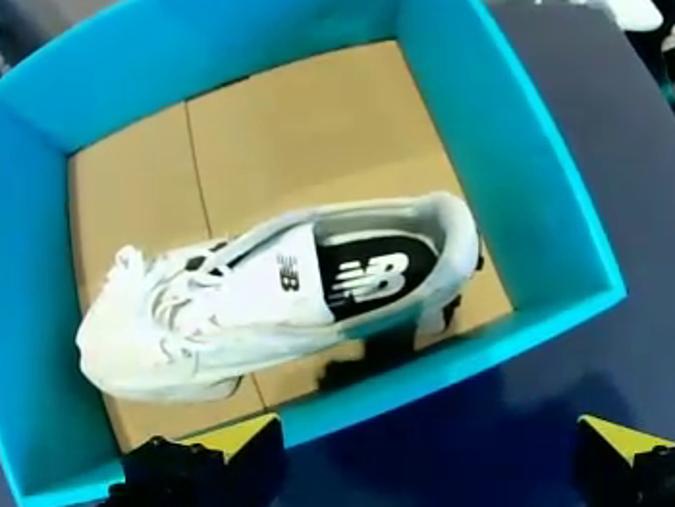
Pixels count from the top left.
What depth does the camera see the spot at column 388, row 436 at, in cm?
28.6
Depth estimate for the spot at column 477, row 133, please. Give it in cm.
26.9
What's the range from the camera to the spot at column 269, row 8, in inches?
11.1
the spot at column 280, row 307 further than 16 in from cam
No.
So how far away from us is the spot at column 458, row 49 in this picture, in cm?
25.0
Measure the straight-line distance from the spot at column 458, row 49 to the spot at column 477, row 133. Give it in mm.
64
